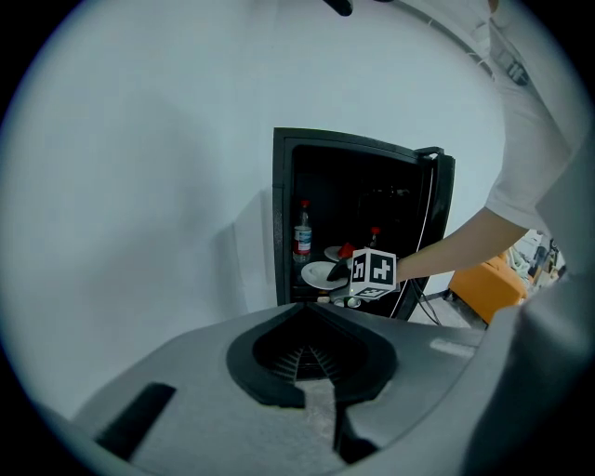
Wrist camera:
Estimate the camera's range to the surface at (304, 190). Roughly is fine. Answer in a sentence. It's about 0.57 metres away.
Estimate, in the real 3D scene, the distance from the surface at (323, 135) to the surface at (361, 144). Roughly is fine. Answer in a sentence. It's about 0.07 metres.
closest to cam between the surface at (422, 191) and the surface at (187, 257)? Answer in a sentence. The surface at (422, 191) is closer to the camera.
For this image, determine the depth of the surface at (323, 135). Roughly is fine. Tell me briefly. Roughly 0.22 metres from the viewpoint.
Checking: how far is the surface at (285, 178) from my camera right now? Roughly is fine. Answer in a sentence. The camera is 0.25 metres from the surface at (285, 178).
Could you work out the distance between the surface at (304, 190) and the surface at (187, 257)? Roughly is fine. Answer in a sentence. They're about 0.48 metres apart.
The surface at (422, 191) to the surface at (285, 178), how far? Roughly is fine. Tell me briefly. approx 0.32 metres
